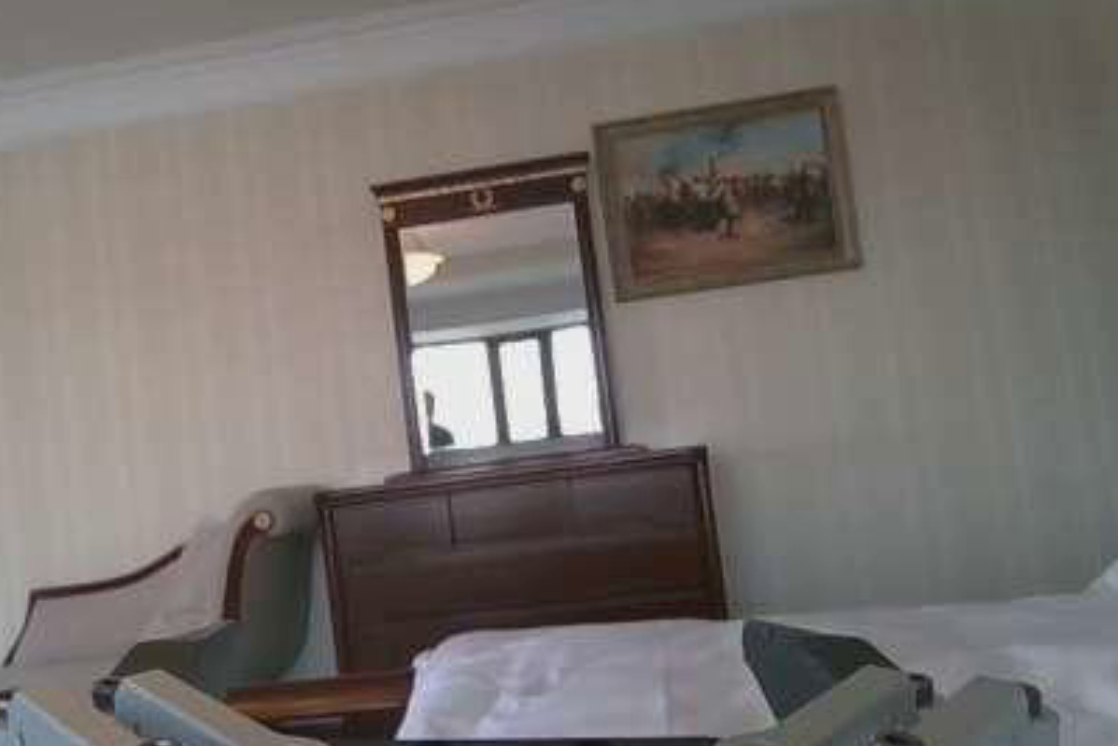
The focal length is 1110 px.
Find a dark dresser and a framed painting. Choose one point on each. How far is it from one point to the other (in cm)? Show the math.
Dark dresser: pixel (601, 537), depth ≈ 313.4 cm
Framed painting: pixel (724, 194), depth ≈ 357.7 cm
Offset in the image plane ≈ 114.9 cm
Depth offset = 357.7 − 313.4 = 44.3 cm
Distance = √(offset in the image plane² + depth offset²) = √(114.9² + 44.3²) = 123.1 cm
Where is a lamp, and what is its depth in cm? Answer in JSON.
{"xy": [418, 262], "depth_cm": 368.1}
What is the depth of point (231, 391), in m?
3.790
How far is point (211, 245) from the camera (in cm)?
382.7
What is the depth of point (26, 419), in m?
3.889
